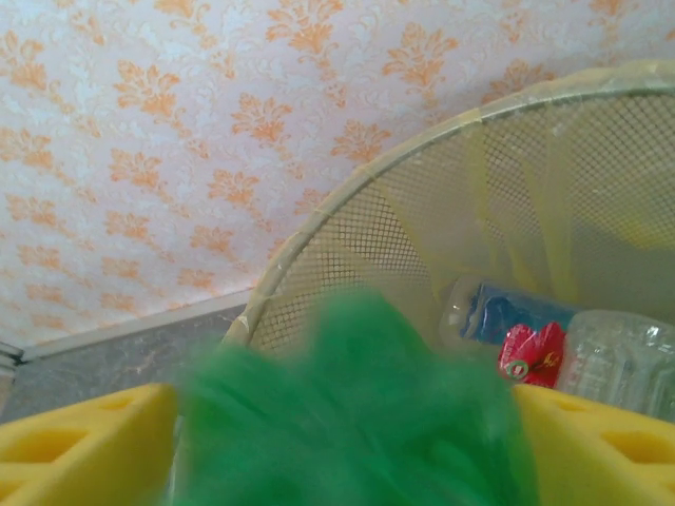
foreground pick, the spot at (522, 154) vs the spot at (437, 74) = the spot at (522, 154)
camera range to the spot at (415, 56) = 32.4 centimeters
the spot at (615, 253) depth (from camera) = 23.1 centimeters
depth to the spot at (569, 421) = 7.3 centimeters
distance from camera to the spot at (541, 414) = 8.1 centimeters
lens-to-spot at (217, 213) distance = 46.1 centimeters
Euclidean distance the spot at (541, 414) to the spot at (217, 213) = 42.7 centimeters
